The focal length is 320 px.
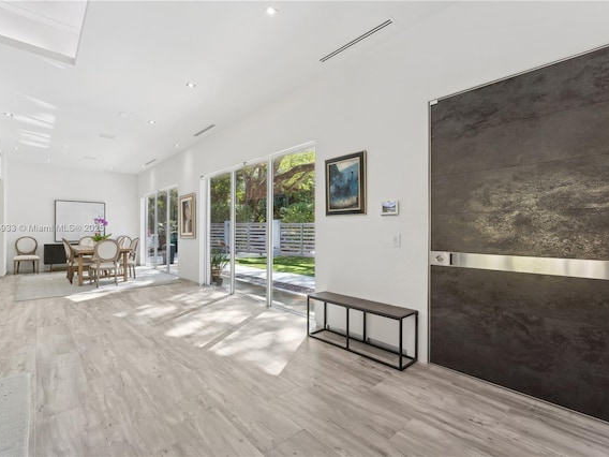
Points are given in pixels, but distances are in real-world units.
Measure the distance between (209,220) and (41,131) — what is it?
3.52m

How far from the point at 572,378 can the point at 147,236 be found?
10764mm

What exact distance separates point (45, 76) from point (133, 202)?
748 centimetres

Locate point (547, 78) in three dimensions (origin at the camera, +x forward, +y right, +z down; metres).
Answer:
(2.18, 1.67, -1.03)

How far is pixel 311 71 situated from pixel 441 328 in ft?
10.1

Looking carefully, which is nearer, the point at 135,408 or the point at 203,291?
the point at 135,408

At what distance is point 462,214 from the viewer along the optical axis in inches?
103

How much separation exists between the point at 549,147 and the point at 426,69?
4.13 feet

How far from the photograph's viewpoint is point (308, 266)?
4390 millimetres

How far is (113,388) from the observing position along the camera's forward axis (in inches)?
96.7

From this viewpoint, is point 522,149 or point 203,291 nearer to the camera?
point 522,149

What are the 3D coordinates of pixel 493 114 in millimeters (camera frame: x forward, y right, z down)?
(2456, 1458, -878)

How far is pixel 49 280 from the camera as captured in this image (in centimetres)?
759

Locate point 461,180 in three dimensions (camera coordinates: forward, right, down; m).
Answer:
(2.63, 1.30, -0.39)

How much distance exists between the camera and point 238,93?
442 centimetres

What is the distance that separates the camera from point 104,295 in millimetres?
5867

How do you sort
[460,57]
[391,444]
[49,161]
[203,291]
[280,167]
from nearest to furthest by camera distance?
[391,444] → [460,57] → [280,167] → [203,291] → [49,161]

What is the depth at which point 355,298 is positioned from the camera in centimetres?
342

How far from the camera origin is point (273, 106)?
4.69 meters

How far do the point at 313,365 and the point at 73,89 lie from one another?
4623 millimetres

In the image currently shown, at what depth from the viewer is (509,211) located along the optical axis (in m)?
2.36

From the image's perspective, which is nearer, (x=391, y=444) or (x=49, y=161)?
(x=391, y=444)

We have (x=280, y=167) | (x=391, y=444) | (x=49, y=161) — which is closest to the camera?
(x=391, y=444)
